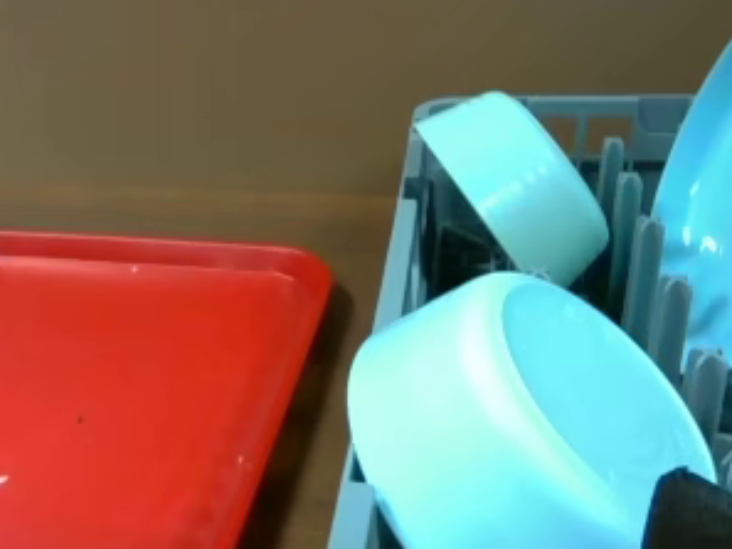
how far away is pixel <304, 114> from the camera in this shot
In mm, please. Answer in JSON.
=> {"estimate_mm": 624}
Ranking pixel <114, 360> and pixel <117, 220> by distance from the camera, which comes out farther? Answer in JSON.
=> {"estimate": "pixel <117, 220>"}
What depth does the camera see pixel <442, 232> at in mm? Answer in JSON.
=> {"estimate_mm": 430}
From the camera's point of view, is pixel <528, 168> or pixel <215, 328> farther away? Answer in JSON.
=> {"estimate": "pixel <215, 328>"}
